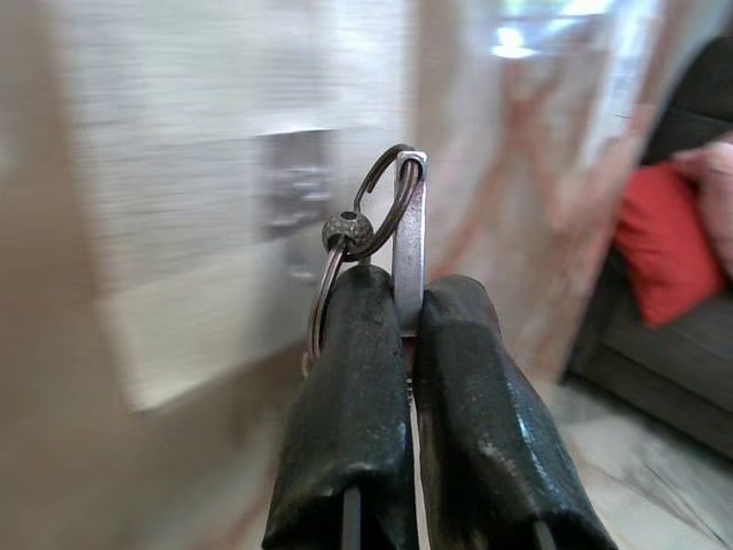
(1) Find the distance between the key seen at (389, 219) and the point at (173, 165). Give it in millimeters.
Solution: ~44 millimeters
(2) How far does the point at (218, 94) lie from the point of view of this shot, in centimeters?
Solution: That's 9.4 centimeters.
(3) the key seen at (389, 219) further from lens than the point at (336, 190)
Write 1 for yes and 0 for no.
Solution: 0
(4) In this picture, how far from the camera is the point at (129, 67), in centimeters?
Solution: 8.0 centimeters or so.
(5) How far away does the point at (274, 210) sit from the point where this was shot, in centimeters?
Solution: 11.5 centimeters or so.
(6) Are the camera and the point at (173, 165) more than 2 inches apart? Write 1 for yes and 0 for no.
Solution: 1
